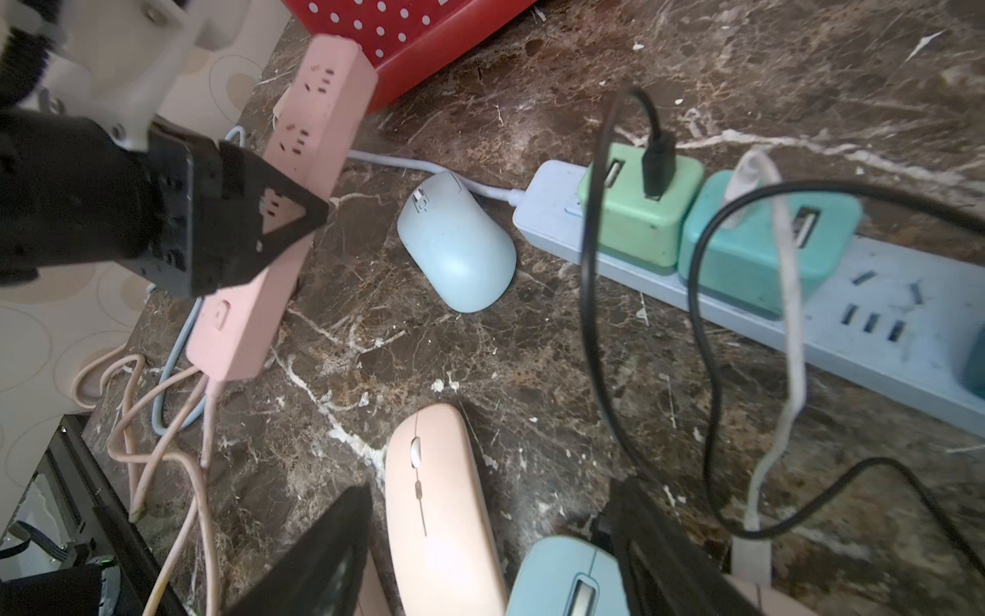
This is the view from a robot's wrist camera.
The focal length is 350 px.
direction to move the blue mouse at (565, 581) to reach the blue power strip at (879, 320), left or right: right
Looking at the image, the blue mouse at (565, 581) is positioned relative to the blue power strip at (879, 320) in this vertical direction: down.
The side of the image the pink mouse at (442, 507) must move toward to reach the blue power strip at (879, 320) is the right.
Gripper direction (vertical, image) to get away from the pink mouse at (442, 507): up.
